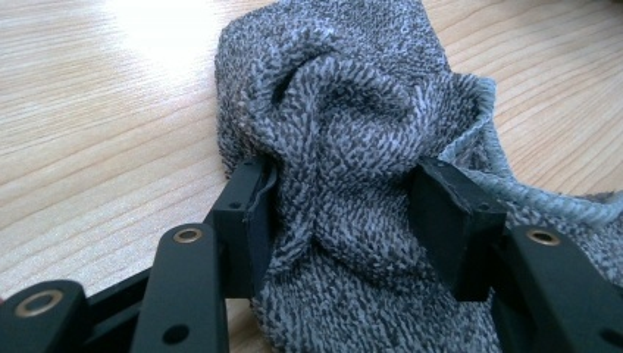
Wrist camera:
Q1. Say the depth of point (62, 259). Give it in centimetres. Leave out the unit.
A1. 9.3

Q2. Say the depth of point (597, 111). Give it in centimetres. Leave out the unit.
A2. 17.2

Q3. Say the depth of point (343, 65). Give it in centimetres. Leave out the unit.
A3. 8.8

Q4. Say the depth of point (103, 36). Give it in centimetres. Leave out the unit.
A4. 14.0

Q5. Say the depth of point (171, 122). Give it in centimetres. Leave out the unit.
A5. 12.3

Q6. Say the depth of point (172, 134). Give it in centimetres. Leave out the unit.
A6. 12.1

